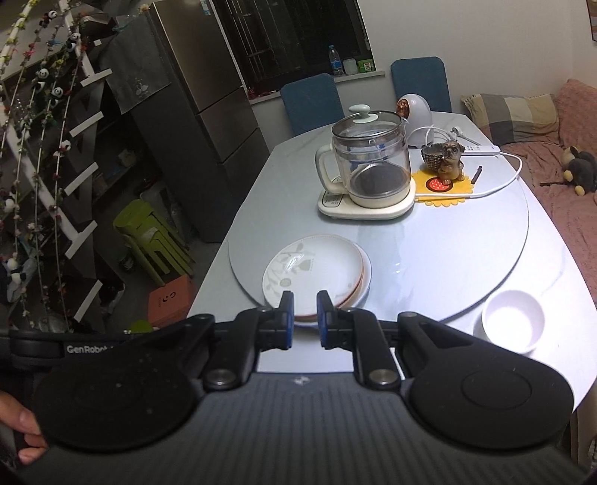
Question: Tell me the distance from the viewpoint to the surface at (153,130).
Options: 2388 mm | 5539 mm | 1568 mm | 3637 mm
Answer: 1568 mm

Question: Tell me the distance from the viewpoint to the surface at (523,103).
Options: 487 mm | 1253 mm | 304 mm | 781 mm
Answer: 1253 mm

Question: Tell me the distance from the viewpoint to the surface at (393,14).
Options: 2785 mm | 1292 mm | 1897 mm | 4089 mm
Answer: 1292 mm

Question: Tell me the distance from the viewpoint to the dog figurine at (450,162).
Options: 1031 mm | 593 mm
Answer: 593 mm

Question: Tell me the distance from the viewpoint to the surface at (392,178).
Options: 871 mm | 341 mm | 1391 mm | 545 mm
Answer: 545 mm

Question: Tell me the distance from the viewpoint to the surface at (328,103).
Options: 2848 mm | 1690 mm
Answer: 1690 mm

